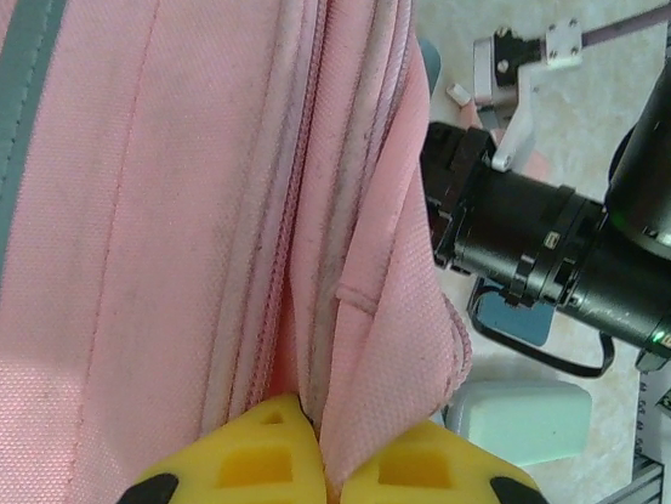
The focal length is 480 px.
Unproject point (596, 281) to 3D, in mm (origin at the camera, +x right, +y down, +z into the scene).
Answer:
(113, 13, 207)

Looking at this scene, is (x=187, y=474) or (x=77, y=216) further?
(x=77, y=216)

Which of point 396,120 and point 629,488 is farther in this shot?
point 629,488

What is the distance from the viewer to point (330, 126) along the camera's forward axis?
80 mm

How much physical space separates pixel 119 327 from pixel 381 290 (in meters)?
0.066

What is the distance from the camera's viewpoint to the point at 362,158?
79 millimetres

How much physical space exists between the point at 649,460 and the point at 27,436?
82.8 cm

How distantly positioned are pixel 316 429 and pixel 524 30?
47.1 cm

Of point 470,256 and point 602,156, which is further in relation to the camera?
point 602,156

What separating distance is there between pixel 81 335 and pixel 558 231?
0.632ft

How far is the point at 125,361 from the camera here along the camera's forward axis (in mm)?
106

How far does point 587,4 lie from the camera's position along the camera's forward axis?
0.485m

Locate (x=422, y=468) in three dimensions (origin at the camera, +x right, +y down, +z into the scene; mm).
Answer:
(13, 32, 72)

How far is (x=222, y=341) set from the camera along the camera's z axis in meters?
0.090

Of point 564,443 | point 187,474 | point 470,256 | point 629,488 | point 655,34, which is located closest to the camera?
point 187,474

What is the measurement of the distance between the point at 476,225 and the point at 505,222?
0.013 m

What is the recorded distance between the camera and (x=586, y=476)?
0.590m

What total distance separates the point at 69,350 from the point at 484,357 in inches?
16.56

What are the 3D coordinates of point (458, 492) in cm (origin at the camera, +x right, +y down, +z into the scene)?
(1.6, 3.0, 6.0)

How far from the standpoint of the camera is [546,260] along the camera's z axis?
0.217m

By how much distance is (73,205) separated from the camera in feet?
0.363

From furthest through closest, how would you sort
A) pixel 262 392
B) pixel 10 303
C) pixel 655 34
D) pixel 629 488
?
pixel 629 488 > pixel 655 34 > pixel 10 303 > pixel 262 392

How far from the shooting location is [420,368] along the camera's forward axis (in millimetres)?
67
